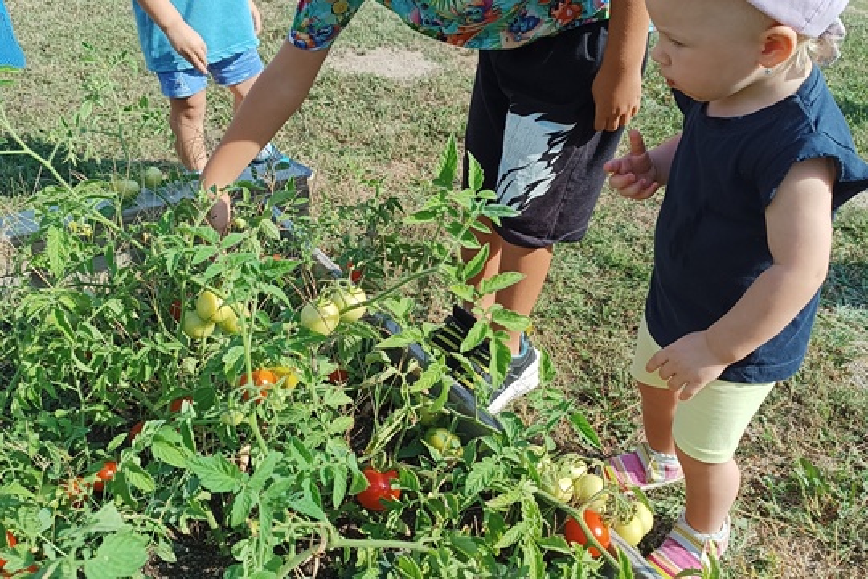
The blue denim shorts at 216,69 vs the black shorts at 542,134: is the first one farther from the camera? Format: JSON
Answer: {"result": true}
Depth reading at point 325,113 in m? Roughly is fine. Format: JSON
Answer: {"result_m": 3.0}
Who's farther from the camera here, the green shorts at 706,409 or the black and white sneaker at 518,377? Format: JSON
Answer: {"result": "black and white sneaker"}
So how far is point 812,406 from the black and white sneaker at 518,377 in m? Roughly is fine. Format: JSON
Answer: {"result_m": 0.5}
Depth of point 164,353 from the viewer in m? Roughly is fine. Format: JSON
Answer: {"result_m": 1.7}
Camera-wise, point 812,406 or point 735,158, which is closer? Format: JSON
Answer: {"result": "point 735,158"}
